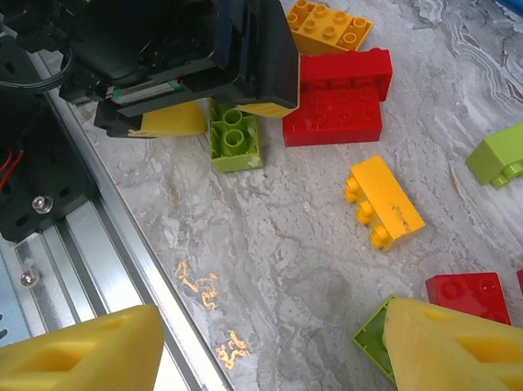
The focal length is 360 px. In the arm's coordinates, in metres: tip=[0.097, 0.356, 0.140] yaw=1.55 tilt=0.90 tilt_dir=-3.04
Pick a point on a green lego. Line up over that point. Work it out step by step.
Green lego: at (372, 334)
Spot straight below the gripper: (306, 337)
Offset right in the image ≈ 0.034 m
Offset up in the image ≈ 0.000 m
Image right, in the arm's axes = (cos(yaw), sin(yaw)) = (cos(1.55), sin(1.55)) = (0.021, 1.000)
Image up, in the arm's axes = (-sin(yaw), cos(yaw)) = (-1.000, 0.021)
Move = offset right × image right + offset up × image up = 0.034 × (0.021, 1.000) + 0.000 × (-1.000, 0.021) = (0.001, 0.034) m
Target = tip + move = (0.097, 0.356) + (0.001, 0.034) = (0.098, 0.390) m
Length of the move = √(0.001² + 0.034²) = 0.034 m
Lined up already (within 0.02 m)? 0.034 ≥ 0.02, so no
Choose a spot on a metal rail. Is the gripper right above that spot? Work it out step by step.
Metal rail: at (84, 229)
Spot straight below the gripper: (306, 337)
Offset right in the image ≈ -0.150 m
Offset up in the image ≈ 0.072 m
Image right, in the arm's axes = (cos(yaw), sin(yaw)) = (cos(1.55), sin(1.55)) = (0.021, 1.000)
Image up, in the arm's axes = (-sin(yaw), cos(yaw)) = (-1.000, 0.021)
Move = offset right × image right + offset up × image up = -0.150 × (0.021, 1.000) + 0.072 × (-1.000, 0.021) = (-0.075, -0.148) m
Target = tip + move = (0.097, 0.356) + (-0.075, -0.148) = (0.022, 0.208) m
Length of the move = √((-0.075)² + (-0.148)²) = 0.166 m
Lined up (within 0.02 m)? 0.166 ≥ 0.02, so no
